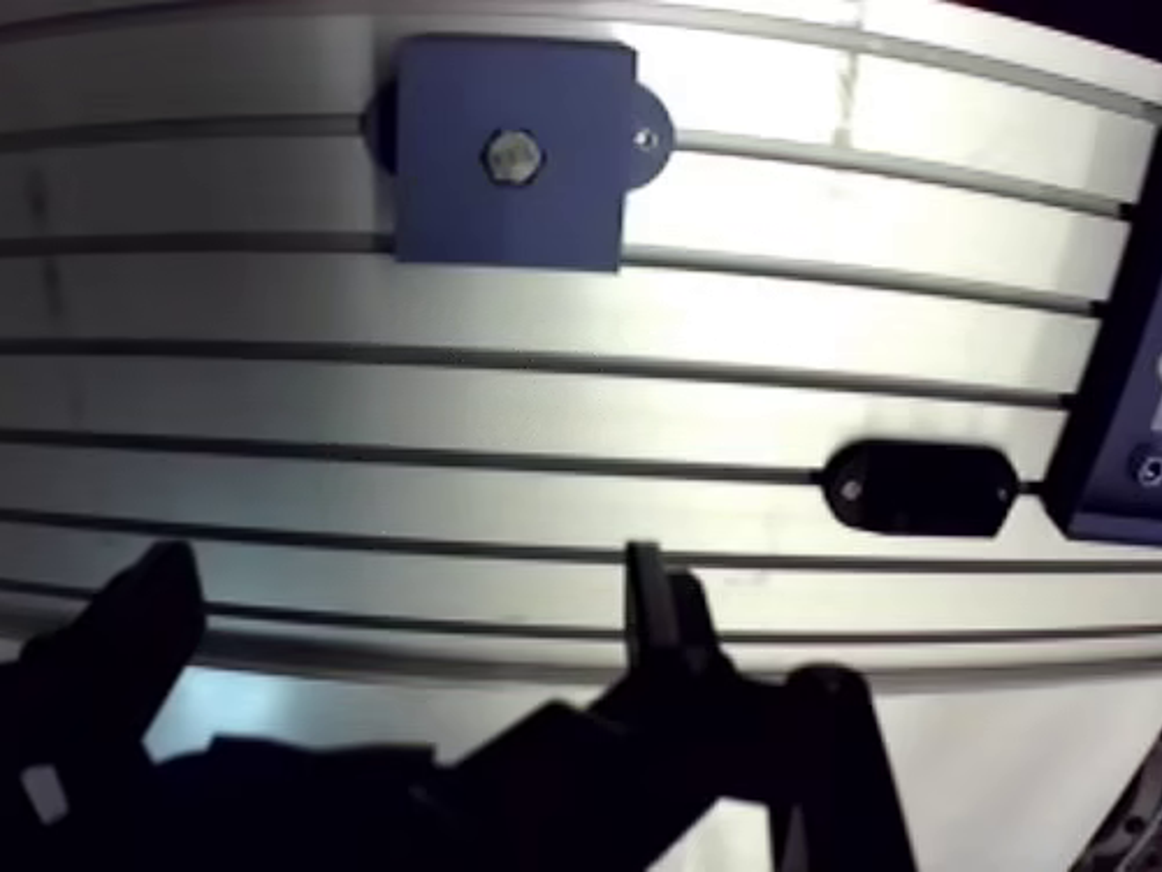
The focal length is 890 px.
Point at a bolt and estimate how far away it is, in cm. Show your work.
Location: (513, 151)
Opposite edges: (483, 157), (543, 157)
Span in the image = 543 - 483 = 60 px
Physical span ≈ 1.9 cm
Depth = focal length * physical span / span in the image = 890 * 1.9 / 60 = 28.2 cm
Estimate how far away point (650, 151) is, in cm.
32.5
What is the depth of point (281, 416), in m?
0.390
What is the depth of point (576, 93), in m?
0.259
